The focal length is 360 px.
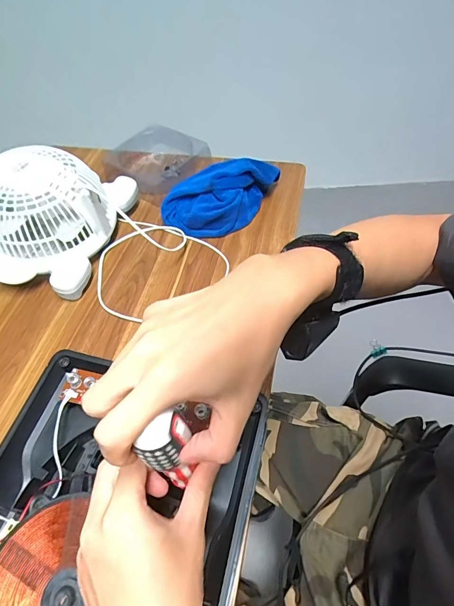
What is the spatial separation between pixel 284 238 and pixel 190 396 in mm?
471

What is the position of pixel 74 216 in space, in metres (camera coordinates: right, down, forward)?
(-0.237, -0.135, 0.561)

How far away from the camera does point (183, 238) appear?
25.01 inches

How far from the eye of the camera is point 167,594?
0.214 m

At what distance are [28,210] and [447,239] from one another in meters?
0.534

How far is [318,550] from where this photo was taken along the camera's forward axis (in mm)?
496

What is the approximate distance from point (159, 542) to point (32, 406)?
0.924ft

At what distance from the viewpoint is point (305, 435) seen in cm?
59.6

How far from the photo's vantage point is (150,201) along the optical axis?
0.720 meters

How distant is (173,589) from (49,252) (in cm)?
48.9

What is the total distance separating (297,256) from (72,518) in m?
0.320

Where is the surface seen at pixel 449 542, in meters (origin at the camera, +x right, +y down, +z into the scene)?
(0.196, 0.212, 0.319)

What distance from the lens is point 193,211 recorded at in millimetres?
625

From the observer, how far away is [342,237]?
0.875ft

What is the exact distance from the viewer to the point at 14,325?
1.826 feet

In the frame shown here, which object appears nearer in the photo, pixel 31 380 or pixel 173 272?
pixel 31 380

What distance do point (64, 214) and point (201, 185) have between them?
22.7cm

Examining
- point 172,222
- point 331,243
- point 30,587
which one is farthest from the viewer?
point 172,222

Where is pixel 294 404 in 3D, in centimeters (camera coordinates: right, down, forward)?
(11.8, 17.8, 63.1)

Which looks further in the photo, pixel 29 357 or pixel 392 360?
pixel 392 360

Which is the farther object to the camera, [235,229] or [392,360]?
[235,229]

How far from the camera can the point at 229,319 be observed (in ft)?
0.722

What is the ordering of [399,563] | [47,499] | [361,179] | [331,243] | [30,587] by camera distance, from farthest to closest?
[361,179] → [399,563] → [47,499] → [30,587] → [331,243]
